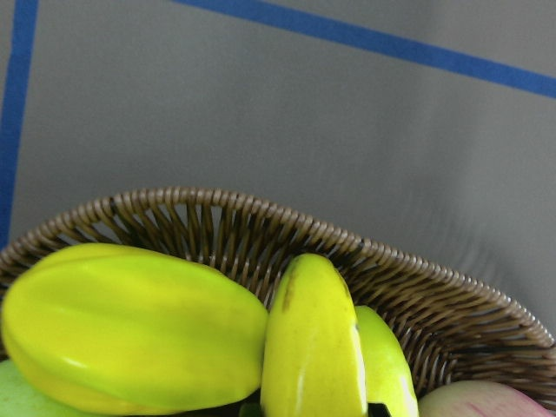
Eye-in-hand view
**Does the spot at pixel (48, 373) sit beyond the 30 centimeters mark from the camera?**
No

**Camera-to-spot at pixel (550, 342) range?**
18.1 centimeters

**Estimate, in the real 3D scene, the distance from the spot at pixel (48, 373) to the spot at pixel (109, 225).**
5.8 centimeters

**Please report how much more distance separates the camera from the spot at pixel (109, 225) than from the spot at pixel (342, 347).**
2.5 centimeters

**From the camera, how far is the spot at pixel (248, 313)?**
15.8 centimeters

